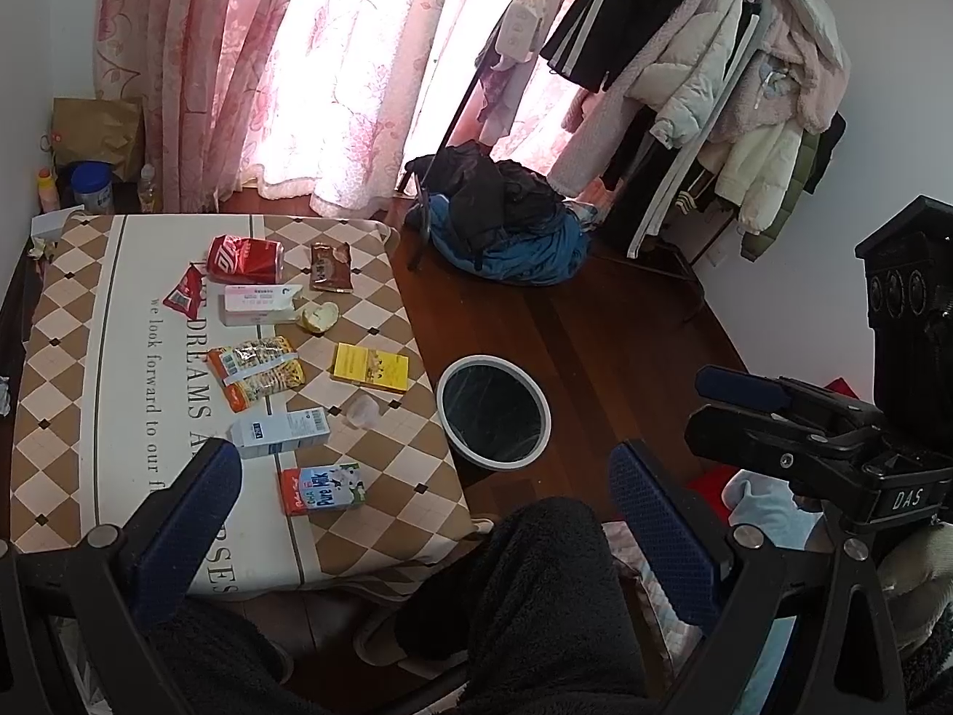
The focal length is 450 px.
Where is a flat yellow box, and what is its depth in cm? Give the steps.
Position in the image: (370, 369)
Edge pixels: (333, 359), (408, 376)
Apparent span = √((408 − 333)² + (376 − 359)²) = 77 px
Actual span ≈ 10.4 cm
Distance from the camera = focal length × actual span ÷ apparent span = 450 × 10.4 ÷ 77 = 60.8 cm
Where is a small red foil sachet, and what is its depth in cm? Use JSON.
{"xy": [185, 291], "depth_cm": 53.9}
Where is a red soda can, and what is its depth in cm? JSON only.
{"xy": [245, 260], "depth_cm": 58.5}
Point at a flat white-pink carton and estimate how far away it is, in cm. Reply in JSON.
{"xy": [260, 303], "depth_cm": 56.4}
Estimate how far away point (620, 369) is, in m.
1.45
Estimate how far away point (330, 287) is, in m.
0.66
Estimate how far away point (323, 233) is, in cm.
73.7
